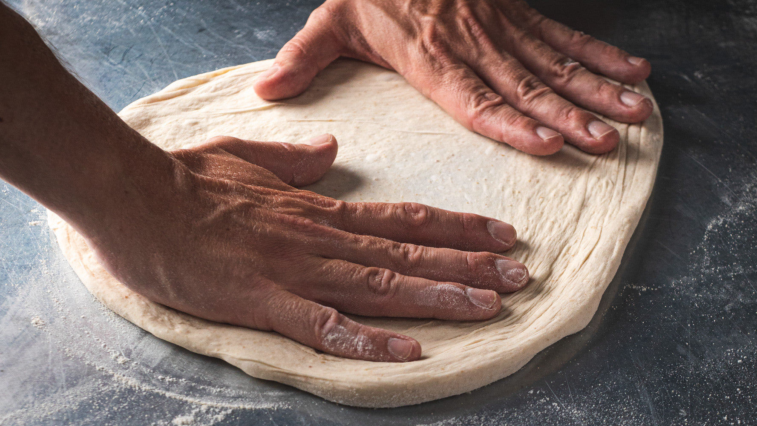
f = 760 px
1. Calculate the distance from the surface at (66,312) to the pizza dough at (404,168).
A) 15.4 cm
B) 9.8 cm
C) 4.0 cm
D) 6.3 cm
A
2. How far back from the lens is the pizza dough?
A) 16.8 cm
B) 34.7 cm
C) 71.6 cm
B
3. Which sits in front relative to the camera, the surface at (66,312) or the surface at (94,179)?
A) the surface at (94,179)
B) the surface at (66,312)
A
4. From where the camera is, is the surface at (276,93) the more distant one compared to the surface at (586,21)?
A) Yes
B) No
B
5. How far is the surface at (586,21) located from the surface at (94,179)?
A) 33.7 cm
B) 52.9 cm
A
